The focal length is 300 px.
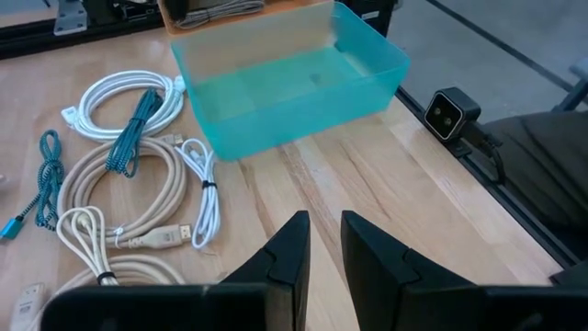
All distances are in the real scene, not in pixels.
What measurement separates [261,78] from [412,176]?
254 millimetres

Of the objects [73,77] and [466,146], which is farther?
[73,77]

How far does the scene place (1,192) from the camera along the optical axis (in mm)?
322

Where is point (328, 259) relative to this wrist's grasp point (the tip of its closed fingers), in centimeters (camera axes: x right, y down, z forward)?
(1.9, 6.3, 16.0)

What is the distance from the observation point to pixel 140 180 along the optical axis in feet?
1.076

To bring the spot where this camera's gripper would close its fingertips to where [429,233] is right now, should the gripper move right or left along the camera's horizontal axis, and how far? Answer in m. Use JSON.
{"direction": "right", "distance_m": 0.117}

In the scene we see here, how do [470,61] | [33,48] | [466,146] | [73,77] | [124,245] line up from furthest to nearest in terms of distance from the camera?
[470,61], [33,48], [73,77], [466,146], [124,245]

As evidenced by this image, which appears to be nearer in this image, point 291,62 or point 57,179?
point 57,179

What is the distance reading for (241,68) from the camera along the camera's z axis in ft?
1.476

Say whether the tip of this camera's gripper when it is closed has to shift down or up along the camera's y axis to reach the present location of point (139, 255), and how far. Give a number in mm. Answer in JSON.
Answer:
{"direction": "down", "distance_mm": 56}

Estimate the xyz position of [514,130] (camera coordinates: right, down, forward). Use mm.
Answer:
(303, -53, 411)

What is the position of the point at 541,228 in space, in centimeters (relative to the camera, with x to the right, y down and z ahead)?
(23.8, 5.8, 28.5)

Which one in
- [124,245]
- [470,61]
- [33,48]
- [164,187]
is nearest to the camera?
[124,245]

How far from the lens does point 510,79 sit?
66.45 inches

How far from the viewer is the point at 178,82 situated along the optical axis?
1.346 ft

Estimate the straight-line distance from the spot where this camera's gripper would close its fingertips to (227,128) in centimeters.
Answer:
21.5

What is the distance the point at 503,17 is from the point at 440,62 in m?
0.846

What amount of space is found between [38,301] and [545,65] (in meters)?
2.395

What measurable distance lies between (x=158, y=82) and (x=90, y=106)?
0.091 metres

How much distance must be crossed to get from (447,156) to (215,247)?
0.273 m

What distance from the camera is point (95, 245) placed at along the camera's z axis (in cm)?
24.9

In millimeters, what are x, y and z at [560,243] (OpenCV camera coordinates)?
(247, 70, 275)

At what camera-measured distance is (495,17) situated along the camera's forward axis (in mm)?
2137

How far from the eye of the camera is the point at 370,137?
1.187 ft

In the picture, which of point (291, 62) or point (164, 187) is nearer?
point (164, 187)

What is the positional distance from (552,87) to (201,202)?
81.46 inches

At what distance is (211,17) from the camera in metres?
0.542
